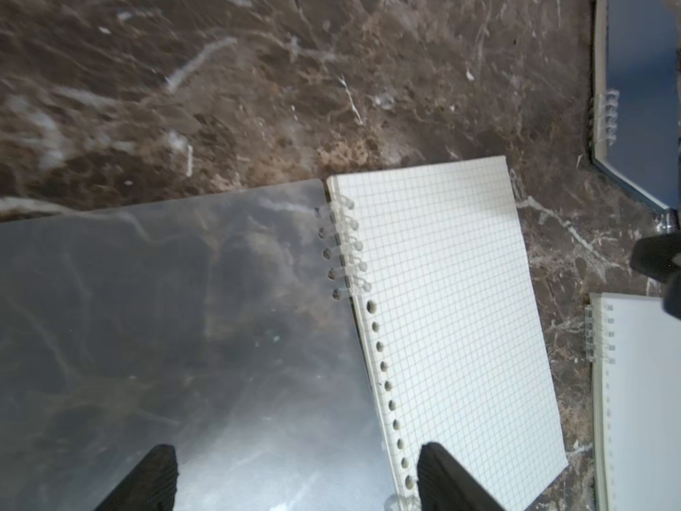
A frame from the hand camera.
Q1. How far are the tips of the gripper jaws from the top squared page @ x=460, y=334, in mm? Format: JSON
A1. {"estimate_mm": 140}

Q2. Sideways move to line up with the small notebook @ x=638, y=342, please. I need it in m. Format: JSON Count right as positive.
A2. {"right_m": 0.298}

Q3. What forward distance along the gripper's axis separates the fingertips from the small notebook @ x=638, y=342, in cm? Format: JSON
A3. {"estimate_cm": 16.0}

